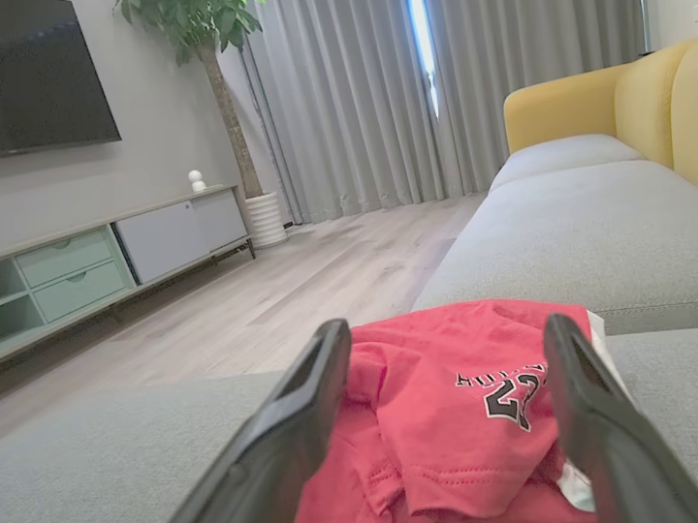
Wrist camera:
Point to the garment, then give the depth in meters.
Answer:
(449, 430), 0.20 m
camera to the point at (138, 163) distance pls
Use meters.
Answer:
3.07
